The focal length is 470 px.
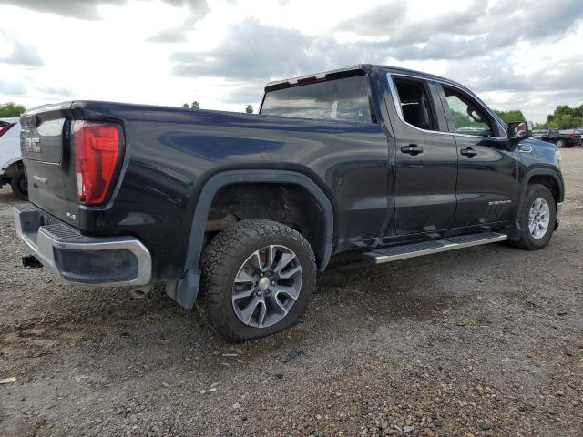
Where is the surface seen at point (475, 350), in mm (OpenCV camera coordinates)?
(1210, 869, 3094)

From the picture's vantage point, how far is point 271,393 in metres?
2.61

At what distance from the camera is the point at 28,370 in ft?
9.25

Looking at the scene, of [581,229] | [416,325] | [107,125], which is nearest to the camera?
[107,125]

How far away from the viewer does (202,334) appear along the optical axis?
131 inches

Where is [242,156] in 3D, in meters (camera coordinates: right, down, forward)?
(-0.30, -0.39, 2.93)

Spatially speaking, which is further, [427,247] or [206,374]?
[427,247]

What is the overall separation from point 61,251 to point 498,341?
283 cm

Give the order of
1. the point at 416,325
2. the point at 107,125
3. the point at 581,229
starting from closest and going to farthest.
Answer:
the point at 107,125
the point at 416,325
the point at 581,229

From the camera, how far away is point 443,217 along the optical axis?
4.32 m

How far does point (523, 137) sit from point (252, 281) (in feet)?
11.7

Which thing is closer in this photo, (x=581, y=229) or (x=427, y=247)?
(x=427, y=247)

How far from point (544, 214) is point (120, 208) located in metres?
5.08

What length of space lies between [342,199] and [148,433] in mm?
2005

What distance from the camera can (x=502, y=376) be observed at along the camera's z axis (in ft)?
9.07

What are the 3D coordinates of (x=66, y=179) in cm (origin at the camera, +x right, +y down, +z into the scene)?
(-133, -23, 279)

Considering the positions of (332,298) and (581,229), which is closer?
(332,298)

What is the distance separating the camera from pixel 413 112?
4.38 metres

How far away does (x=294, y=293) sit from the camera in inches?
127

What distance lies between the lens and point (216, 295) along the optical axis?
2.89m

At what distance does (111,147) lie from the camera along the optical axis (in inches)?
98.8

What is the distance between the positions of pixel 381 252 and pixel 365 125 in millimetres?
1028

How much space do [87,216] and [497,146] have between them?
4.03 meters
